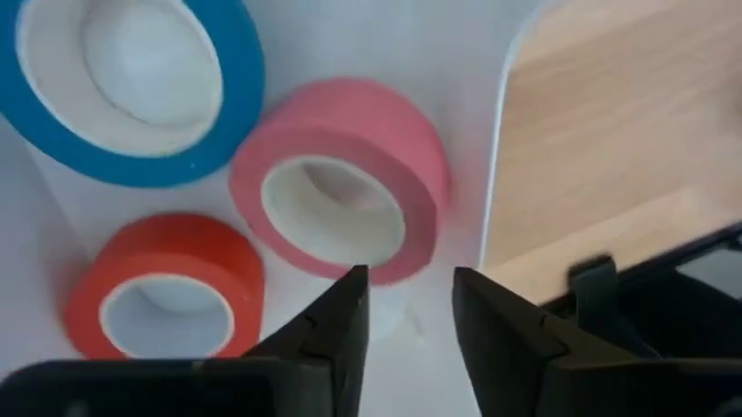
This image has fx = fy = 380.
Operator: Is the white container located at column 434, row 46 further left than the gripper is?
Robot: nope
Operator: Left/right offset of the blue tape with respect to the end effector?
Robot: left 7.8 centimetres
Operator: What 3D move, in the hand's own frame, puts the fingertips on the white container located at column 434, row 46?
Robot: right 1.1 centimetres, up 6.5 centimetres, forward 4.5 centimetres
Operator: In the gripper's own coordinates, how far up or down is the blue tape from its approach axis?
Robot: up 3.0 centimetres
